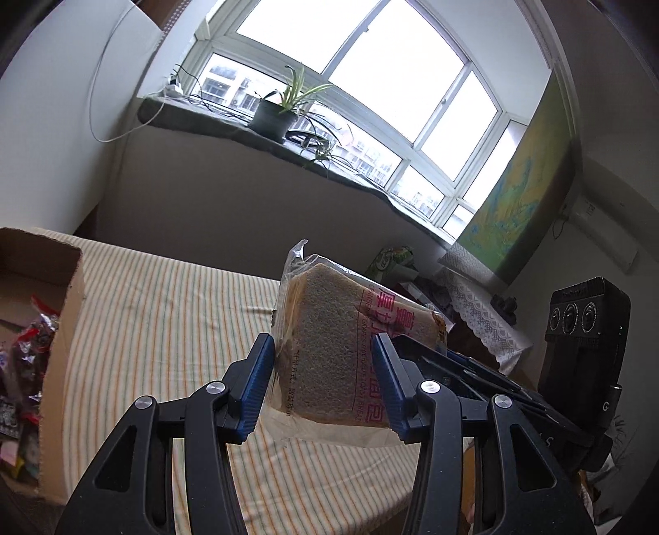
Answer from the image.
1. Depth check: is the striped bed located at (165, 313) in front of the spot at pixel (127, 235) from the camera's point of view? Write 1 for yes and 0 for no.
1
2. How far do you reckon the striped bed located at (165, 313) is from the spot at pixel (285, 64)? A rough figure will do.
Approximately 144 cm
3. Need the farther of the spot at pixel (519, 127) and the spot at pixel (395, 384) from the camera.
The spot at pixel (519, 127)
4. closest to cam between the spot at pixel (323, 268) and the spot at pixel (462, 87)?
The spot at pixel (323, 268)
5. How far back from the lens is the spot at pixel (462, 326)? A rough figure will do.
Approximately 124 cm
